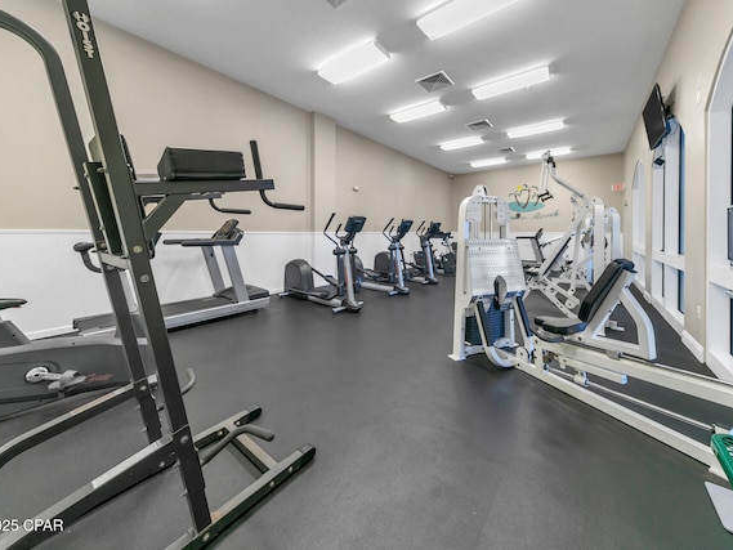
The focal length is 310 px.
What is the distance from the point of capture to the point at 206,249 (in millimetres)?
4396

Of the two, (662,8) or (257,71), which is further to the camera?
(257,71)

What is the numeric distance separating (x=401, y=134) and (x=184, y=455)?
731cm

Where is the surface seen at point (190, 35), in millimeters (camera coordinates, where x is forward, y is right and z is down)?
(3868, -2104, -2885)

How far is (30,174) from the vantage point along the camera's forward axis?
3.30m

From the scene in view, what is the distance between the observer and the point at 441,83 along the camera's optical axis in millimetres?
4609

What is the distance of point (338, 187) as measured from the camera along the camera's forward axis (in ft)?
22.4

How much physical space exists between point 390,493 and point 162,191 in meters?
1.46

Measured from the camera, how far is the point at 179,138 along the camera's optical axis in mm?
4315

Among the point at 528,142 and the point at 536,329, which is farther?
the point at 528,142

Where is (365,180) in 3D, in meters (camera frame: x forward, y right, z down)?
(7.52, 0.01, -2.27)

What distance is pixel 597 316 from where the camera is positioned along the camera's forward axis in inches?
78.3

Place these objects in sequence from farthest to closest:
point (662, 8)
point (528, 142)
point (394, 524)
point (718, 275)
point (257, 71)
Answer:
point (528, 142), point (257, 71), point (662, 8), point (718, 275), point (394, 524)

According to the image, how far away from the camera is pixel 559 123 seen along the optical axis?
603 centimetres

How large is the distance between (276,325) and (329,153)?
3.92m

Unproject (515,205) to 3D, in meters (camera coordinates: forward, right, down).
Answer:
(9.94, 4.99, -2.29)

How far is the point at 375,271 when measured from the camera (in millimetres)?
7139

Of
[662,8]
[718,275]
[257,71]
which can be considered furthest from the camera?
[257,71]

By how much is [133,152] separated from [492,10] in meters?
4.32

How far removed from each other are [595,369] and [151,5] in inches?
205

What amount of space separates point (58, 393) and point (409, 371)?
2.28 metres

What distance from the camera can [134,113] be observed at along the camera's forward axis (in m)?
3.94

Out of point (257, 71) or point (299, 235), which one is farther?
point (299, 235)
